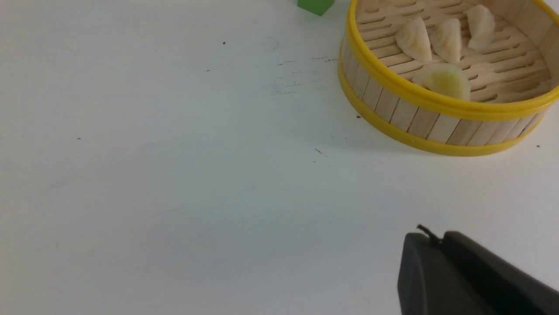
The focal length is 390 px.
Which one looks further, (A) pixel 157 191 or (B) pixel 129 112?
(B) pixel 129 112

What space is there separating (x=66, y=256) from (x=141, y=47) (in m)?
0.241

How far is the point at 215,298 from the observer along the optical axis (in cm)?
29.0

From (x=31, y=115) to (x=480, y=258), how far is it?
410 mm

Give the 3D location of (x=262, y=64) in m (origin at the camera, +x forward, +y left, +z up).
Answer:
(0.433, 0.021, 0.107)

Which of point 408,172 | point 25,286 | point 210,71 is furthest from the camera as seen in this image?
point 210,71

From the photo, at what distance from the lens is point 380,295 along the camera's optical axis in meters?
0.296

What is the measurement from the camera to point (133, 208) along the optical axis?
32.8cm

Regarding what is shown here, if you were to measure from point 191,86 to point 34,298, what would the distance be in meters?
0.233

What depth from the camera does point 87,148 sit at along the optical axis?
14.20 inches

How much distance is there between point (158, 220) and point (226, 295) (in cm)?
8.5

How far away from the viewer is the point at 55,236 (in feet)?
1.024

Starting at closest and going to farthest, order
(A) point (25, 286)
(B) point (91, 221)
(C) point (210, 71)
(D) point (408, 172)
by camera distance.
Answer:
(A) point (25, 286) < (B) point (91, 221) < (D) point (408, 172) < (C) point (210, 71)

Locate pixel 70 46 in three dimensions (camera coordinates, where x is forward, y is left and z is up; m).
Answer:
(0.438, 0.233, 0.128)

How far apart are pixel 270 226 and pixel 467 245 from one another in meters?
0.228

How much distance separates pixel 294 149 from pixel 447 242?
267mm

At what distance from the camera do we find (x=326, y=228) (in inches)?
12.79

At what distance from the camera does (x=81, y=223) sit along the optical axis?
0.319 m

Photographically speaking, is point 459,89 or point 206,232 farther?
point 459,89

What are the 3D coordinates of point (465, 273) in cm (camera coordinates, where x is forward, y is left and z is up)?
(9.5, -4.4, -2.6)

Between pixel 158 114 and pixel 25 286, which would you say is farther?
pixel 158 114

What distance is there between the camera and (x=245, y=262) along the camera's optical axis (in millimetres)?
306

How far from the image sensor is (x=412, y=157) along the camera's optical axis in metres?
0.370
